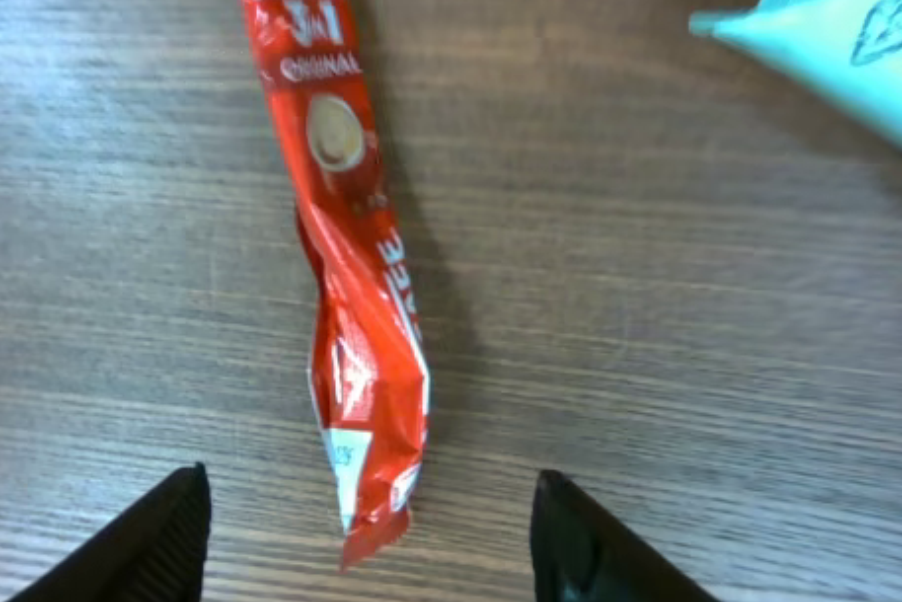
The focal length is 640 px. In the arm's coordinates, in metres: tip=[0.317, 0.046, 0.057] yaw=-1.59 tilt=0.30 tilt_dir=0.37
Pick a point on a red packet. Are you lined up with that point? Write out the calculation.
Red packet: pixel (368, 368)
Spot straight below the gripper: (388, 415)
Error right in the image ≈ -0.004 m
Error up in the image ≈ 0.010 m
Image right, in the arm's axes = (cos(yaw), sin(yaw)) = (cos(-1.59), sin(-1.59)) = (-0.019, -1.000)
Image up, in the arm's axes = (-sin(yaw), cos(yaw)) = (1.000, -0.019)
Move = error right × image right + error up × image up = -0.004 × (-0.019, -1.000) + 0.010 × (1.000, -0.019) = (0.010, 0.004) m
New position = tip + move = (0.317, 0.046) + (0.010, 0.004) = (0.327, 0.050) m
Distance to move = √(0.010² + 0.004²) = 0.011 m
Lined up (within 0.02 m)? 0.011 < 0.02, so yes
